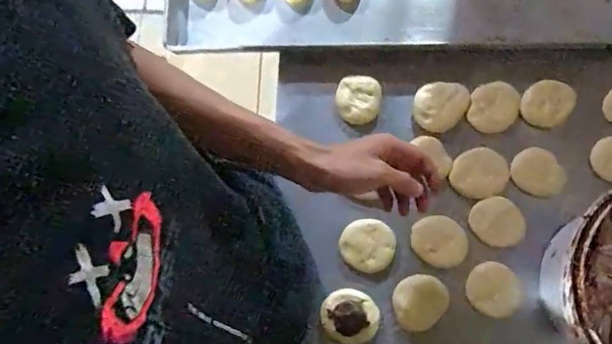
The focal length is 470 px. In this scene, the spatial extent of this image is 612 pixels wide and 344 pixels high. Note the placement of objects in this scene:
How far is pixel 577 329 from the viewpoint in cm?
42.6

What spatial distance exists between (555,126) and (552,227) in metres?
0.145

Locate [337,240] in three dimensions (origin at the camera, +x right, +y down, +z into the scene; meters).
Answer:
(0.045, 0.091, 0.624)

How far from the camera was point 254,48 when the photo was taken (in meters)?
0.702

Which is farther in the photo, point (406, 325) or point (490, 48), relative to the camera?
point (490, 48)

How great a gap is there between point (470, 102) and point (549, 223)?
0.198 metres

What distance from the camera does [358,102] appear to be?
65.8cm

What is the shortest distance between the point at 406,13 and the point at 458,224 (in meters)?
0.321

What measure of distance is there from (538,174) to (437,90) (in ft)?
0.598

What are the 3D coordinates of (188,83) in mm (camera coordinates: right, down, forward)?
(-104, -81, 464)

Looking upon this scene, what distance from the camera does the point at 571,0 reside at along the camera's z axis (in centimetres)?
64.7

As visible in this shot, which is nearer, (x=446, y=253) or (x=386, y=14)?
(x=446, y=253)

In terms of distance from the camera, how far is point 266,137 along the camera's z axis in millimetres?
458

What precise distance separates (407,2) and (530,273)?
16.78 inches

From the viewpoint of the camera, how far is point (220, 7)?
0.740 meters

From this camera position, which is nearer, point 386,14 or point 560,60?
point 560,60

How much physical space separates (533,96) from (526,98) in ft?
0.038

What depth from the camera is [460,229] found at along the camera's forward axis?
1.958 feet

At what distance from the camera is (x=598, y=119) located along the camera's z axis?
60.4cm

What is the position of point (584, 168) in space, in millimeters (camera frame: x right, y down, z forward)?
(383, -5, 594)

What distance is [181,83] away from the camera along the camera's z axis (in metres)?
0.459
